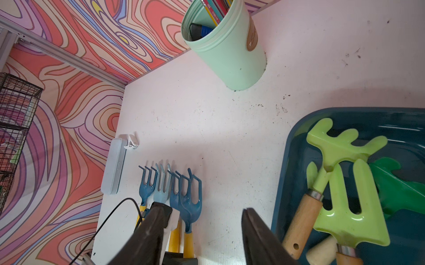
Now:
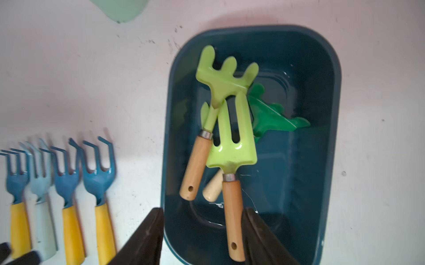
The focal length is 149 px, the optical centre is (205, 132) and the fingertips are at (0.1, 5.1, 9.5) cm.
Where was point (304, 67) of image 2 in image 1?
out of view
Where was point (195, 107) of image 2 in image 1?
[301, 165]
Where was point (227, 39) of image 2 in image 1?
[349, 114]
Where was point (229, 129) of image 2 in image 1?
[344, 196]
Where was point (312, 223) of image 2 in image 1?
out of view
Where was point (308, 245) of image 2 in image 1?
out of view
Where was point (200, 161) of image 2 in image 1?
[309, 221]
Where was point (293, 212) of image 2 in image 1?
out of view
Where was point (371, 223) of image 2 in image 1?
out of view
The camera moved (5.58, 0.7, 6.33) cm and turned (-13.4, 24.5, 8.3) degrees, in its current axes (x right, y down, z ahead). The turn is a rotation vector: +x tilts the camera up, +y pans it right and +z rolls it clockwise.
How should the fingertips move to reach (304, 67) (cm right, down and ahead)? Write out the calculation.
In image 1: out of view, so can't triangulate
Depth ≈ 17.8 cm
Right of the camera ≈ 11.9 cm
Down from the camera ≈ -7.3 cm
Offset = (right, down, depth) − fingertips = (11.9, -7.3, 17.8) − (0.1, 5.1, 9.5) = (11.8, -12.4, 8.3) cm
Between the fingers? no
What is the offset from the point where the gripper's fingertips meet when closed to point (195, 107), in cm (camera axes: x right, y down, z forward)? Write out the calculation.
In image 1: (301, 165)
Lens distortion: small
With the camera's turn undone = (301, 165) rotated by (13.4, -24.5, -8.3) degrees = (227, 119)
Disparity in x = 227 − 195 = 32 px
Pixels from centre = 227 − 205 = 22 px
Depth = (focal length × move right − pixels from centre × move ahead) ÷ disparity = (149 × 5.58 − 22 × 6.33) ÷ 32 = (831.42 − 139.26) ÷ 32 = 692.16 ÷ 32 = 21.6 cm
Right of the camera ≈ -1.4 cm
Down from the camera ≈ -3.3 cm
Offset = (right, down, depth) − fingertips = (-1.4, -3.3, 21.6) − (0.1, 5.1, 9.5) = (-1.5, -8.4, 12.1) cm
Between the fingers? no
